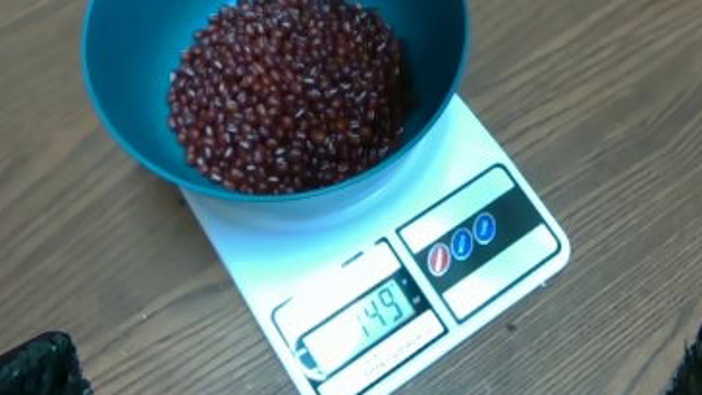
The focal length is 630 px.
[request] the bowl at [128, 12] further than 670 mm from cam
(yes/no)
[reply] no
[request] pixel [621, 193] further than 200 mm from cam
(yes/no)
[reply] yes
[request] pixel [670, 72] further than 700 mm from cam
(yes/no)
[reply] no
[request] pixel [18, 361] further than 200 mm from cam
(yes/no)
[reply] no
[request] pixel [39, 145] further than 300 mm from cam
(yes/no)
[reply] yes
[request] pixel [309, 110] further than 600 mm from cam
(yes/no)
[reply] no
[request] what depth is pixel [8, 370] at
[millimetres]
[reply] 84
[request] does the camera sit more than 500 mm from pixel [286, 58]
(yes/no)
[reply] no
